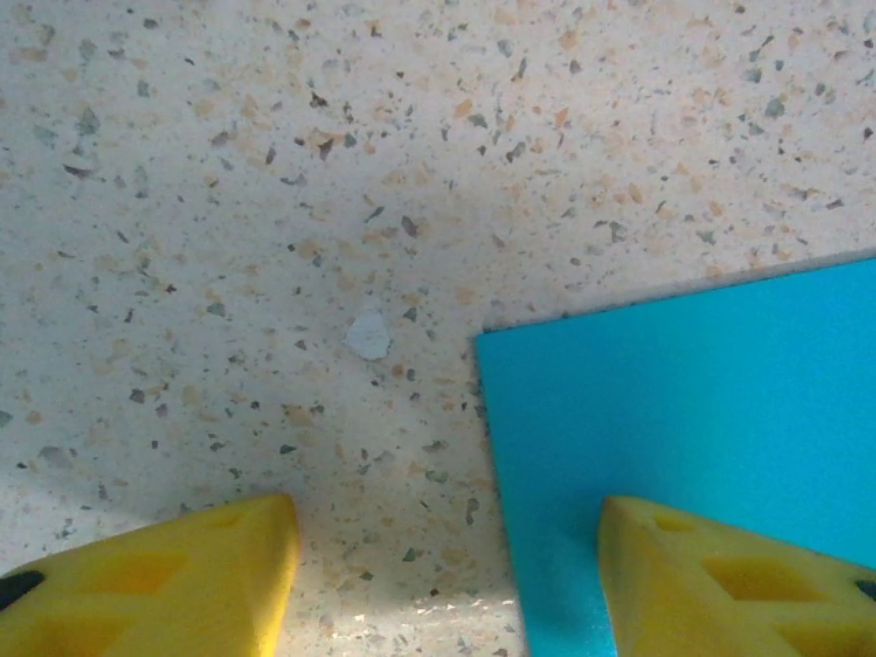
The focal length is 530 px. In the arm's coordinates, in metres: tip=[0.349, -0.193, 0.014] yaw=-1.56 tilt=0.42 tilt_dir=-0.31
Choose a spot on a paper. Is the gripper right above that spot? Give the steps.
Paper: pixel (712, 397)
Where the gripper would land: (442, 514)
Offset right in the image ≈ 0.050 m
Offset up in the image ≈ 0.020 m
Image right, in the arm's axes = (cos(yaw), sin(yaw)) = (cos(-1.56), sin(-1.56)) = (0.011, -1.000)
Image up, in the arm's axes = (-sin(yaw), cos(yaw)) = (1.000, 0.011)
Move = offset right · image right + offset up · image up = 0.050 · (0.011, -1.000) + 0.020 · (1.000, 0.011) = (0.021, -0.050) m
New position = tip + move = (0.349, -0.193) + (0.021, -0.050) = (0.370, -0.243) m
Distance to move = √(0.021² + (-0.050)²) = 0.054 m
Lined up (within 0.02 m)? 0.054 ≥ 0.02, so no
